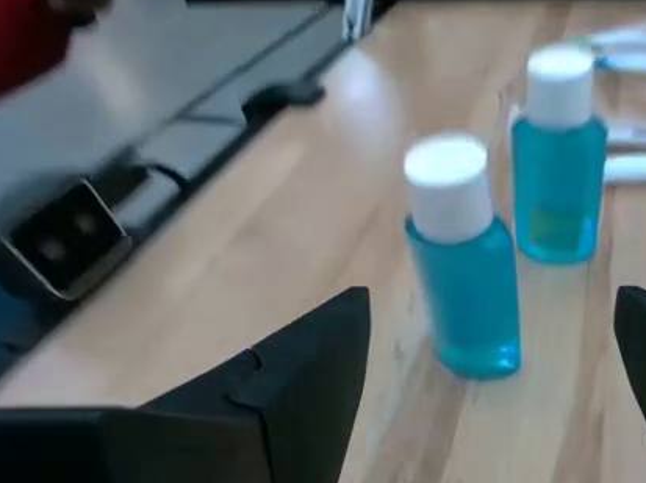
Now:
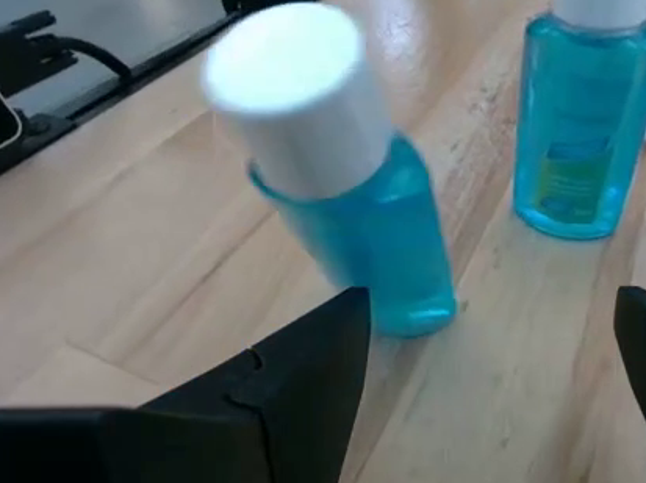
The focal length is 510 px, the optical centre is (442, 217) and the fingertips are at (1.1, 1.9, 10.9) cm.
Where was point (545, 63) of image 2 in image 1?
[528, 150]
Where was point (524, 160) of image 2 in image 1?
[521, 212]
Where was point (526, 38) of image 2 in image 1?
[512, 133]
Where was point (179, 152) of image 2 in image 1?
[244, 243]
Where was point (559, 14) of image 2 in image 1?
[532, 119]
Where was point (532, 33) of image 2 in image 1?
[516, 131]
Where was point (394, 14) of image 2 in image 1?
[386, 101]
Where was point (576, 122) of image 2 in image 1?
[555, 186]
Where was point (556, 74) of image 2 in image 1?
[537, 157]
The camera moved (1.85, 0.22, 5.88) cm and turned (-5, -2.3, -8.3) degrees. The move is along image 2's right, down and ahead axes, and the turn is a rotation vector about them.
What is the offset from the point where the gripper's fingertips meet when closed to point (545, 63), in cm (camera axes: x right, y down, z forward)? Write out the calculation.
Match in image 1: (528, 150)
Lens distortion: small
Corrected for the turn = (528, 150) rotated by (5, 2.3, 8.3) degrees = (563, 119)
Shift in y = 119 - 63 = 56 px
Pixels from centre = 119 - 217 = -98 px
Depth = (focal length * move down - pixels from centre * move ahead) / shift = (510 * 0.22 - (-98) * 5.88) / 56 = (112.2 - (-576.24)) / 56 = 688.44 / 56 = 12.3 cm
Right of the camera = (x - centre x) * depth / focal length = (545 - 442) * 12.3 / 510 = 2.5 cm
Down from the camera = (y - centre y) * depth / focal length = (63 - 217) * 12.3 / 510 = -3.7 cm
From the fingertips = (right, down, depth) - fingertips = (2.5, -3.7, 12.3) - (1.1, 1.9, 10.9) = (1.4, -5.6, 1.4) cm
Would the fingertips close on that exact spot? no
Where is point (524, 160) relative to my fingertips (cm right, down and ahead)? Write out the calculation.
Match in image 1: (521, 212)
Lens distortion: small
Corrected for the turn = (521, 212) rotated by (5, 2.3, 8.3) degrees = (546, 180)
Shift in x = 546 - 524 = 22 px
Pixels from centre = 546 - 442 = 104 px
Depth = (focal length * move right - pixels from centre * move ahead) / shift = (510 * 1.85 - 104 * 5.88) / 22 = (943.5 - 611.52) / 22 = 331.98 / 22 = 15.1 cm
Right of the camera = (x - centre x) * depth / focal length = (524 - 442) * 15.1 / 510 = 2.4 cm
Down from the camera = (y - centre y) * depth / focal length = (160 - 217) * 15.1 / 510 = -1.7 cm
From the fingertips = (right, down, depth) - fingertips = (2.4, -1.7, 15.1) - (1.1, 1.9, 10.9) = (1.3, -3.6, 4.2) cm
Would the fingertips close on that exact spot? no
